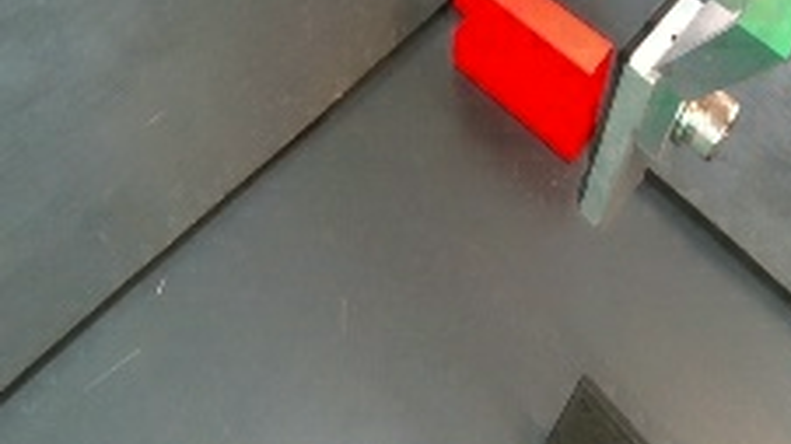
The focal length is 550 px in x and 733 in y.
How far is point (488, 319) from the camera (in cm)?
30.2
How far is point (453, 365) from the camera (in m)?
0.290
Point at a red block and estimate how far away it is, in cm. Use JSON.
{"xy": [533, 57], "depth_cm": 32.7}
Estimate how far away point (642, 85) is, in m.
0.107
